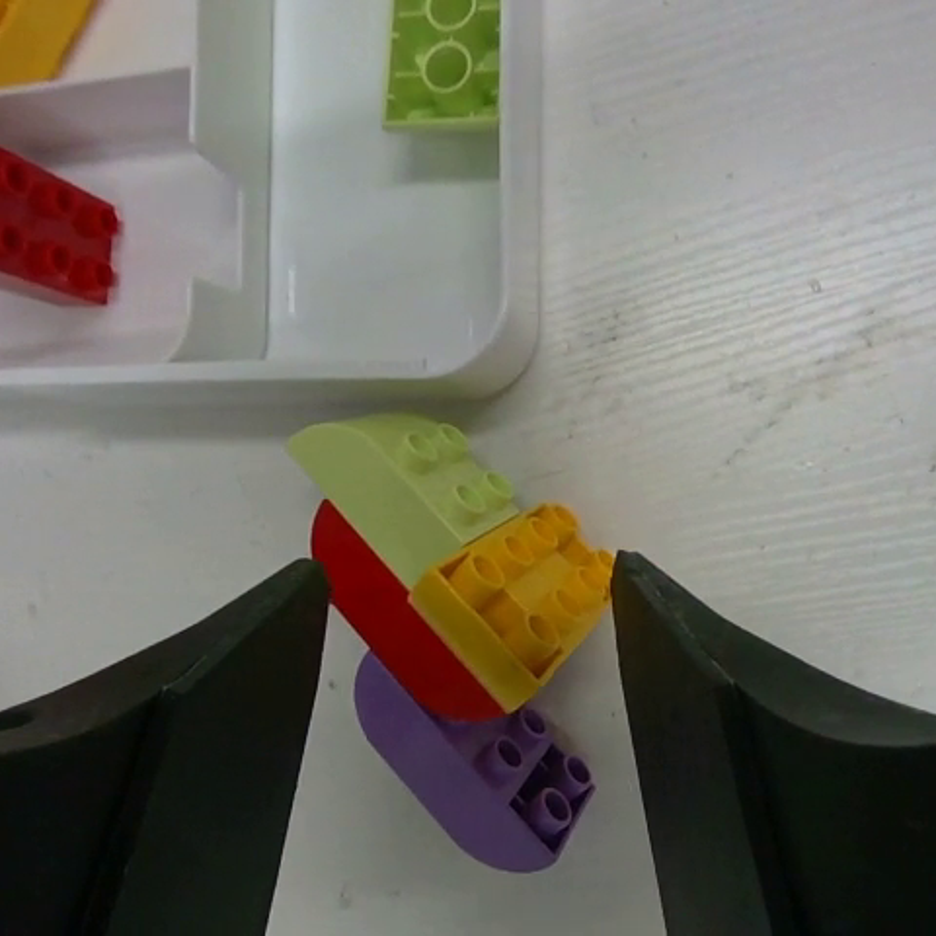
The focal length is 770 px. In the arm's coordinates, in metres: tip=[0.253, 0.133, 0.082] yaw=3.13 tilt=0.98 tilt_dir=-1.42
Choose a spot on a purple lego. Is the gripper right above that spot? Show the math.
Purple lego: pixel (506, 794)
Where the gripper would land: (477, 571)
Gap right in the image: about -0.001 m
Gap up in the image: about -0.052 m
Image right, in the arm's axes = (cos(yaw), sin(yaw)) = (cos(3.13), sin(3.13)) = (-1.000, 0.012)
Image up, in the arm's axes = (-sin(yaw), cos(yaw)) = (-0.012, -1.000)
Move = gap right * image right + gap up * image up = -0.001 * (-1.000, 0.012) + (-0.052) * (-0.012, -1.000) = (0.002, 0.052) m
New position = tip + move = (0.253, 0.133) + (0.002, 0.052) = (0.255, 0.185) m
Distance to move = sqrt(0.002^2 + 0.052^2) = 0.052 m
Lined up (within 0.02 m)? 0.052 >= 0.02, so no
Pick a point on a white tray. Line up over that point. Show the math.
White tray: pixel (311, 252)
Where the gripper would land: (477, 571)
Gap right in the image: about -0.061 m
Gap up in the image: about 0.089 m
Image right, in the arm's axes = (cos(yaw), sin(yaw)) = (cos(3.13), sin(3.13)) = (-1.000, 0.012)
Image up, in the arm's axes = (-sin(yaw), cos(yaw)) = (-0.012, -1.000)
Move = gap right * image right + gap up * image up = -0.061 * (-1.000, 0.012) + 0.089 * (-0.012, -1.000) = (0.060, -0.090) m
New position = tip + move = (0.253, 0.133) + (0.060, -0.090) = (0.313, 0.043) m
Distance to move = sqrt(0.060^2 + (-0.090)^2) = 0.108 m
Lined up to begin with (within 0.02 m)? 0.108 >= 0.02, so no
